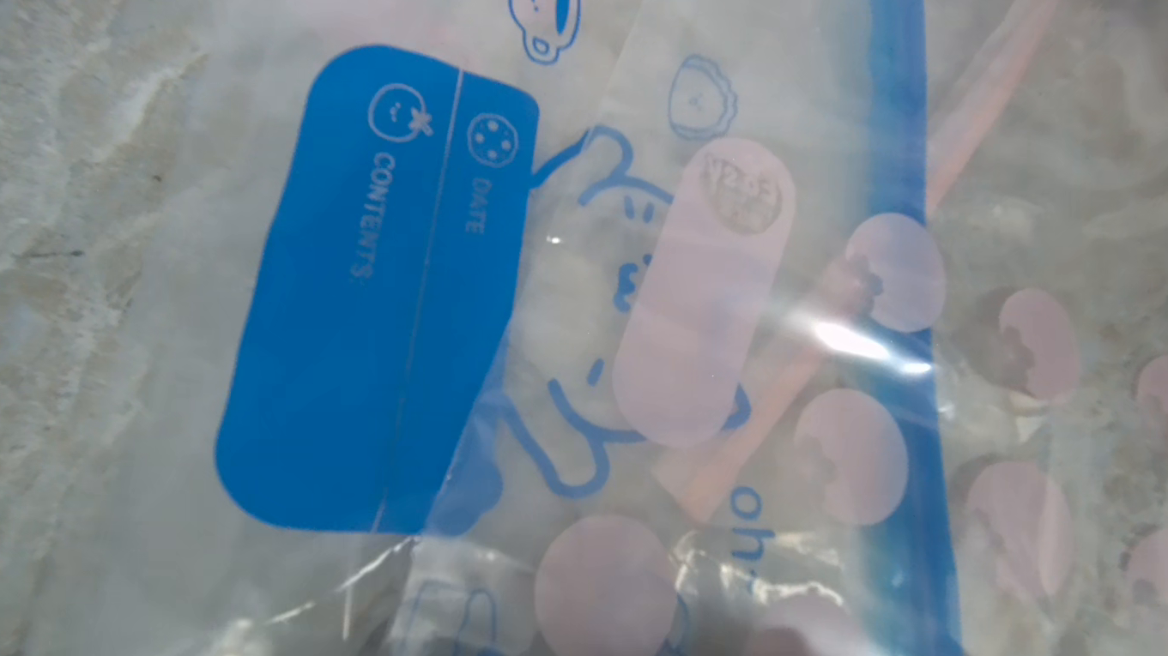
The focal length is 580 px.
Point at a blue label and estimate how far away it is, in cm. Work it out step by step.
Pixel: (394, 244)
Endpoints: (325, 529), (442, 62)
Apparent size = √((442 − 325)² + (529 − 62)²) = 481 px
True size ≈ 10.1 cm
Distance from the camera = focal length × true size / apparent size = 580 × 10.1 / 481 = 12.2 cm
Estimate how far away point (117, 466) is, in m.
0.109
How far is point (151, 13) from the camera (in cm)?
13.9
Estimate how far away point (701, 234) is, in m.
0.132
